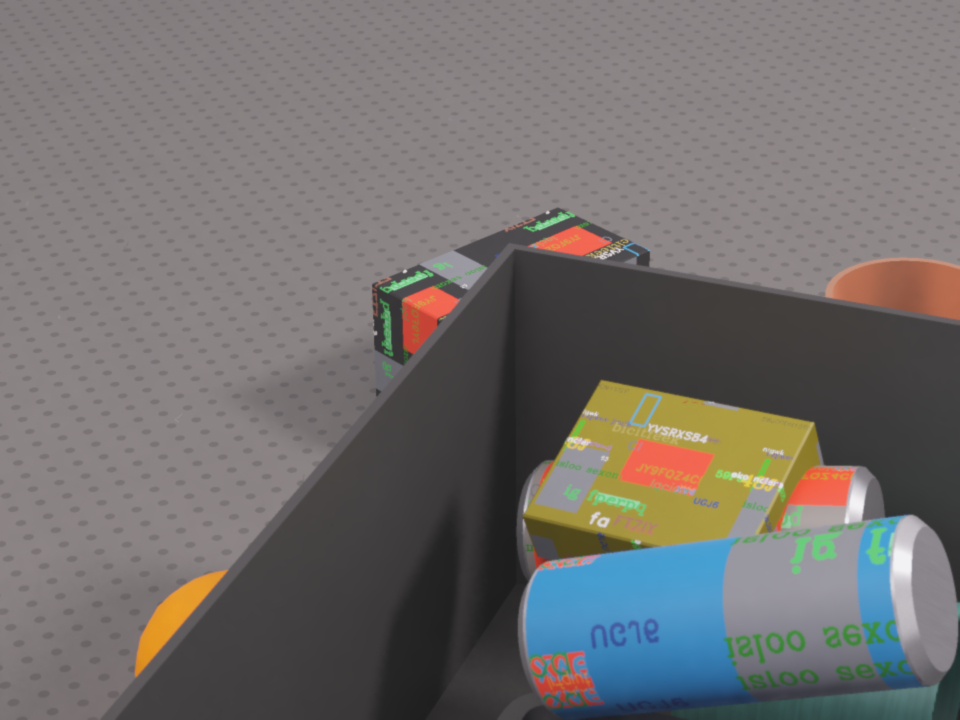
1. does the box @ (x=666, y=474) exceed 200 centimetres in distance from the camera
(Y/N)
N
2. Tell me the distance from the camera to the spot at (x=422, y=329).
112.2 centimetres
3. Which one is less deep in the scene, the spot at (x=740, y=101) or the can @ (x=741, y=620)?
The can @ (x=741, y=620)
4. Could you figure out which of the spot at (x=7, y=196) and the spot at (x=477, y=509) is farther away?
The spot at (x=7, y=196)
